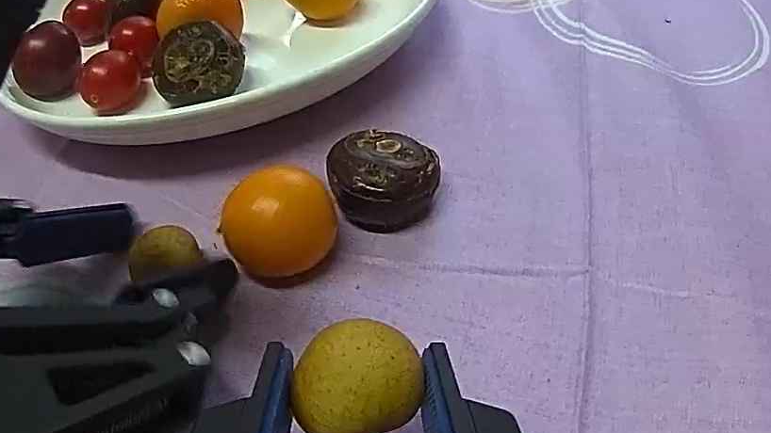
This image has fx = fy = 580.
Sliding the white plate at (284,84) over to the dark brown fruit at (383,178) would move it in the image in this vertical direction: down.
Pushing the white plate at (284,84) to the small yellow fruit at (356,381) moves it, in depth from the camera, closer
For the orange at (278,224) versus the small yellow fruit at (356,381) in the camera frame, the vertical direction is up.
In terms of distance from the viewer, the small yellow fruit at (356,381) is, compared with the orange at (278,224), closer.
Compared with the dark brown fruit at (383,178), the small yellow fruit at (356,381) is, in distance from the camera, closer.
